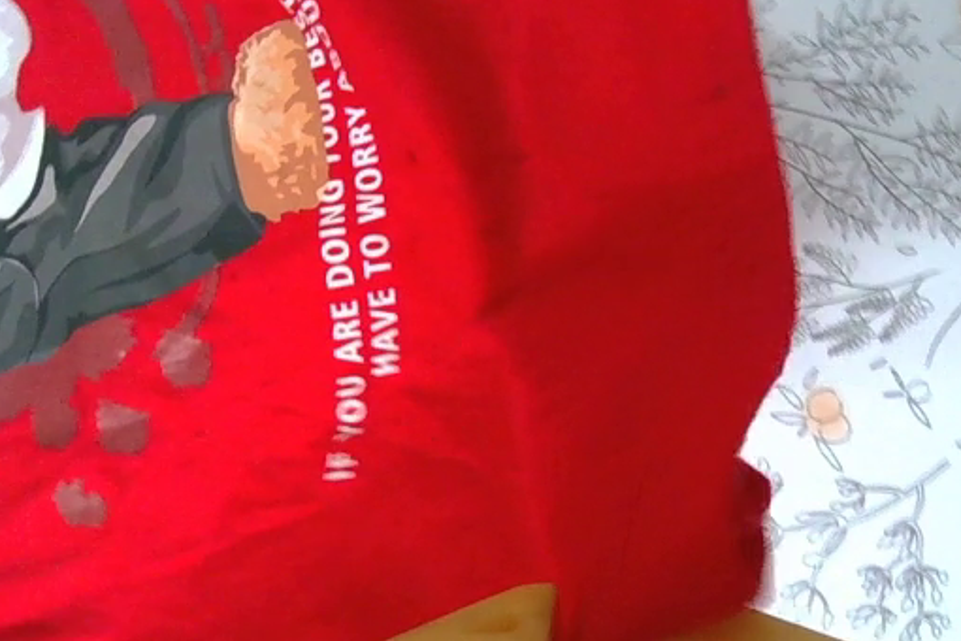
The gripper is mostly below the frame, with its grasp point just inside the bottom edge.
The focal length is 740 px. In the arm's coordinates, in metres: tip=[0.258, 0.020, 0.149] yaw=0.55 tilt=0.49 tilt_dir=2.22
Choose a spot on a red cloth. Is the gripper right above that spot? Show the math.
Red cloth: at (547, 42)
Where the gripper would land: (615, 472)
Offset right in the picture ≈ -0.018 m
Offset up in the picture ≈ 0.131 m
Picture right, in the arm's axes = (cos(yaw), sin(yaw)) = (cos(0.55), sin(0.55)) = (0.853, 0.523)
Picture up, in the arm's axes = (-sin(yaw), cos(yaw)) = (-0.523, 0.853)
Move = offset right * picture right + offset up * picture up = -0.018 * (0.853, 0.523) + 0.131 * (-0.523, 0.853) = (-0.084, 0.102) m
Target = tip + move = (0.258, 0.020) + (-0.084, 0.102) = (0.174, 0.122) m
Length of the move = sqrt((-0.084)^2 + 0.102^2) = 0.132 m
Lined up (within 0.02 m)? 0.132 >= 0.02, so no
